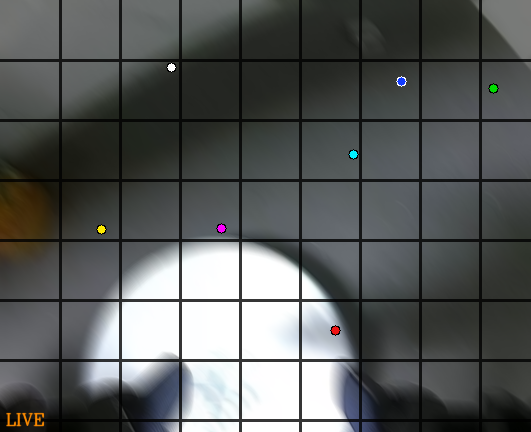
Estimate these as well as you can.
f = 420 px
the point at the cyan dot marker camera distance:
27.0 cm
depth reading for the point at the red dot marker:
20.2 cm
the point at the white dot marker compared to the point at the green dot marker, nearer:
the point at the green dot marker
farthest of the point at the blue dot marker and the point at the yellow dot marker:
the point at the yellow dot marker
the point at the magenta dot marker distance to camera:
28.5 cm
